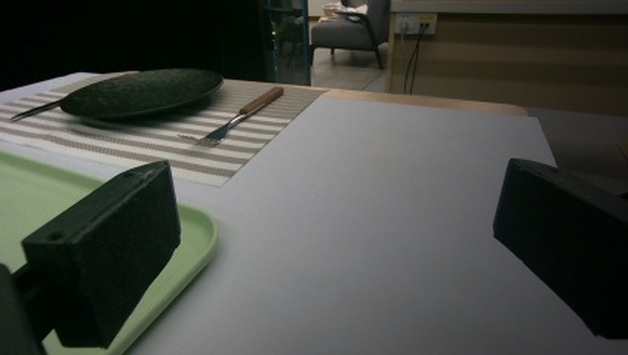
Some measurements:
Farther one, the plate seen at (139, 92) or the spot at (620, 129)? the spot at (620, 129)
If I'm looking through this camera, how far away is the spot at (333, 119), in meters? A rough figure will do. 0.39 metres
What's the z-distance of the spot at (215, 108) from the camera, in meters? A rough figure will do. 0.44 metres
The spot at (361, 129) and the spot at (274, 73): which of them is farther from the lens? the spot at (274, 73)
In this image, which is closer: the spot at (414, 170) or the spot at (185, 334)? the spot at (185, 334)
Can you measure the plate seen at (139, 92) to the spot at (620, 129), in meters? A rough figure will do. 2.54 metres
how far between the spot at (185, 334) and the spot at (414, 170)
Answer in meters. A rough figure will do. 0.21 metres
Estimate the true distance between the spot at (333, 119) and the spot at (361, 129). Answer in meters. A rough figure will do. 0.04 metres
